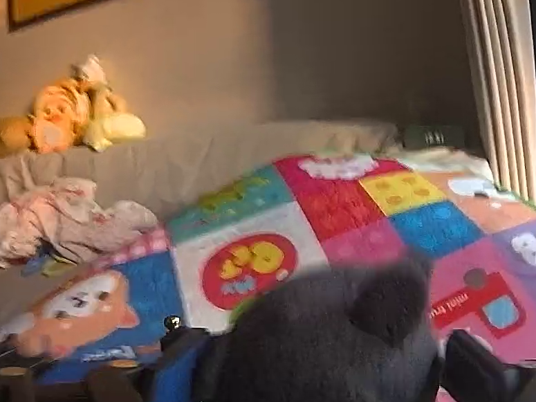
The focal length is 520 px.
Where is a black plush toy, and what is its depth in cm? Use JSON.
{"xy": [326, 371], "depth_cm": 10.8}
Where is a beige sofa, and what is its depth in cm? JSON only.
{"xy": [78, 178], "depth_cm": 150.1}
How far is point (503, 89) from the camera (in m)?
1.02
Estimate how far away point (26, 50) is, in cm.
172.3
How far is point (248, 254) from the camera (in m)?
0.69
